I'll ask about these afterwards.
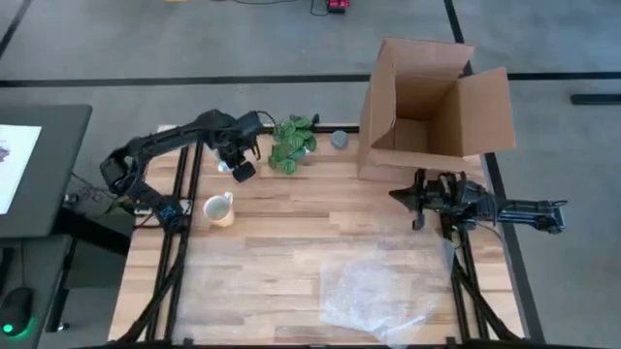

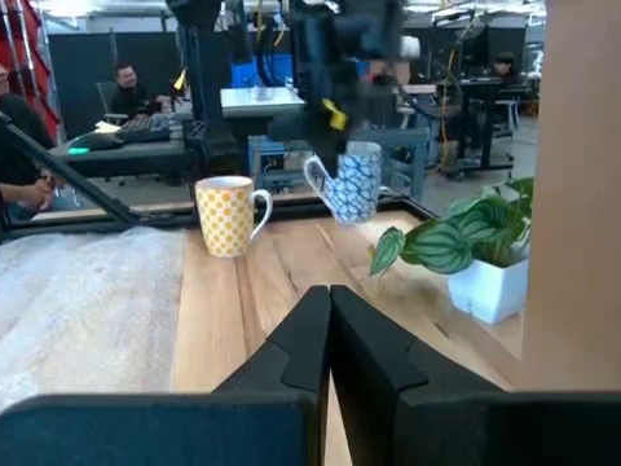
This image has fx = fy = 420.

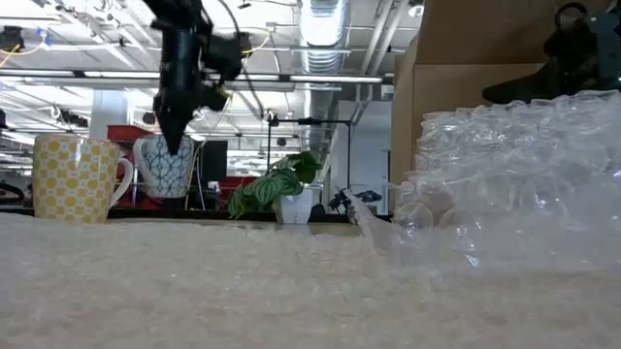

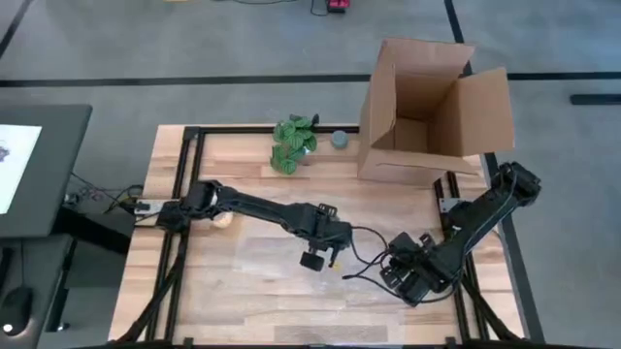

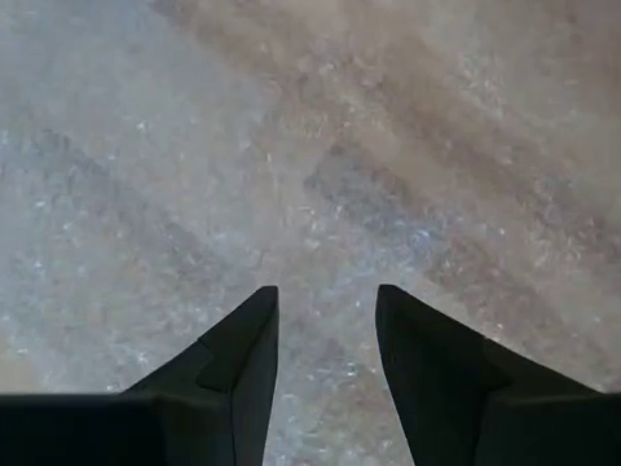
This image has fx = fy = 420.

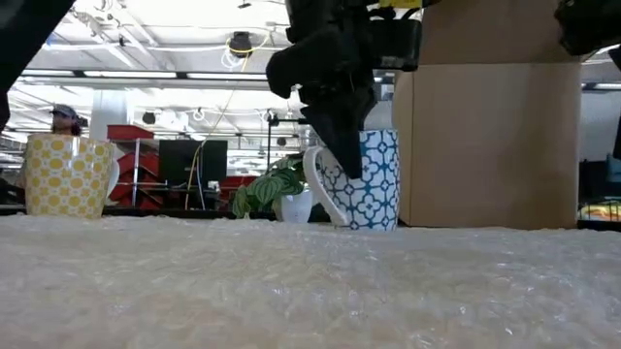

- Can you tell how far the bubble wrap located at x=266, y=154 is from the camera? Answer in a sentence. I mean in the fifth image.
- Its depth is about 17.0 centimetres.
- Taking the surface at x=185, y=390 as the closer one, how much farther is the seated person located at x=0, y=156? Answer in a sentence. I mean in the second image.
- My estimate is 37.4 centimetres.
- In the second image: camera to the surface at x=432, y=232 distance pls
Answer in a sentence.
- I'd say 44.1 centimetres.
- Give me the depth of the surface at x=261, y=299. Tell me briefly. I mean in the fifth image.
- Around 9.3 centimetres.
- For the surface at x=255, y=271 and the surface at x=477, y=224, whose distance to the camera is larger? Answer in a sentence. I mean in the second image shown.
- It would be the surface at x=255, y=271.
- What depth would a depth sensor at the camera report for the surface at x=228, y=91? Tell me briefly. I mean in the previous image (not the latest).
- Roughly 17.3 centimetres from the viewpoint.
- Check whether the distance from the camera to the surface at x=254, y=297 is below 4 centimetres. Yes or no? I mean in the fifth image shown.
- No
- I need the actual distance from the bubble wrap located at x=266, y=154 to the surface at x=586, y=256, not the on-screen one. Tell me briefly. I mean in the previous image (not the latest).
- Just about 13.2 centimetres.
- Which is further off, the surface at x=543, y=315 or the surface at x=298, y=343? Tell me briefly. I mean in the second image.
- The surface at x=543, y=315, by depth.
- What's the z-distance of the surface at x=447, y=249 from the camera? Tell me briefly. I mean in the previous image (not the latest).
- Somewhere near 16.6 centimetres.
